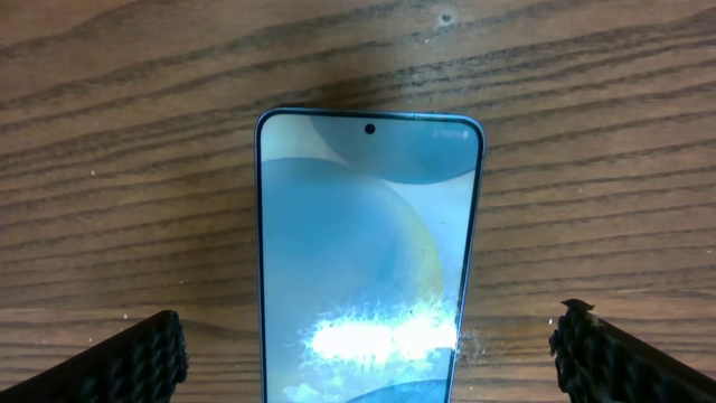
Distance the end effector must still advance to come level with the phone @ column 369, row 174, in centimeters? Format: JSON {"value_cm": 4}
